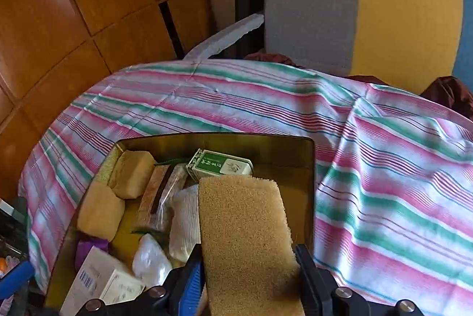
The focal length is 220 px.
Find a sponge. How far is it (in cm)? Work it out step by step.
Position in the image: (247, 255)
Edges: (202, 259), (292, 244)
Size in pixels = √((292 − 202)² + (259 − 244)²) = 91 px
True size ≈ 4.2 cm
Depth = focal length × true size / size in pixels = 220 × 4.2 / 91 = 10.2 cm
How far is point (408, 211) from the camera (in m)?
0.208
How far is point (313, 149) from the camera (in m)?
0.212
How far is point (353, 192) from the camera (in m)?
0.219
